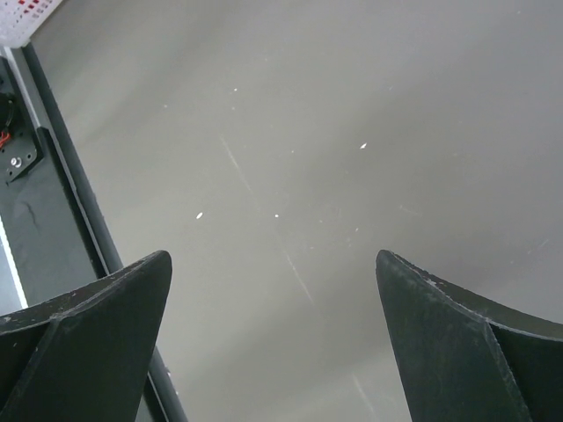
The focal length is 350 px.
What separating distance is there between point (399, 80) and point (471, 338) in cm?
28.9

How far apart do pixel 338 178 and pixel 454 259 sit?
123 millimetres

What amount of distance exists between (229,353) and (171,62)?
33.9 centimetres

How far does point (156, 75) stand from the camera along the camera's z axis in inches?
16.47

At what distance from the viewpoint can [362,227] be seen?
313 mm

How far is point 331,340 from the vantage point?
0.313 metres

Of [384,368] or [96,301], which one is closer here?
[96,301]

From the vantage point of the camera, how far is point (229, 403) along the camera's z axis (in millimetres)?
341

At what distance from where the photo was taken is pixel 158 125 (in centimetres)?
40.9

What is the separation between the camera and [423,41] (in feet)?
1.023

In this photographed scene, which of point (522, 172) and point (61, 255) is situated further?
point (61, 255)

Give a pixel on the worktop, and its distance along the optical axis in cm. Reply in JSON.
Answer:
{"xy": [352, 105], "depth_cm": 32.9}

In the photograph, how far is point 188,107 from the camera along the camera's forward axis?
0.396 m

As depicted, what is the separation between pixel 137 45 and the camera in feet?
1.424

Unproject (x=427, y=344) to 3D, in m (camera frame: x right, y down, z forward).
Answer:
(0.043, 0.038, 0.100)

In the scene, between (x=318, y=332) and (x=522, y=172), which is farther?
(x=318, y=332)

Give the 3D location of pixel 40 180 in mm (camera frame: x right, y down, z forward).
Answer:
(-328, -45, 463)

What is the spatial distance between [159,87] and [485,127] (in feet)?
1.156
